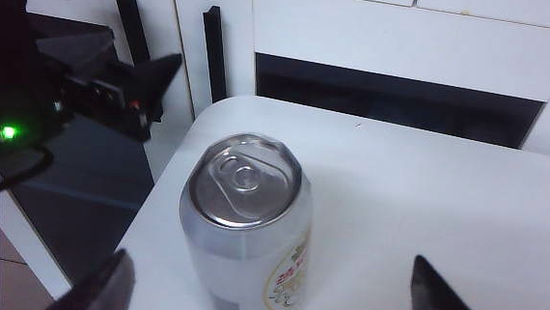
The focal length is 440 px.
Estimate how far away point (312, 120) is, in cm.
40.1
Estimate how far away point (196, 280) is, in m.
0.283
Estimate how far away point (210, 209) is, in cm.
19.3
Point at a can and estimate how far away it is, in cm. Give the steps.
Pixel: (245, 198)
Endpoints: (183, 228), (310, 228)
Span in the image = 310 − 183 = 127 px
Physical span ≈ 5.7 cm
Distance from the camera = focal length × physical span ÷ span in the image = 440 × 5.7 ÷ 127 = 19.7 cm
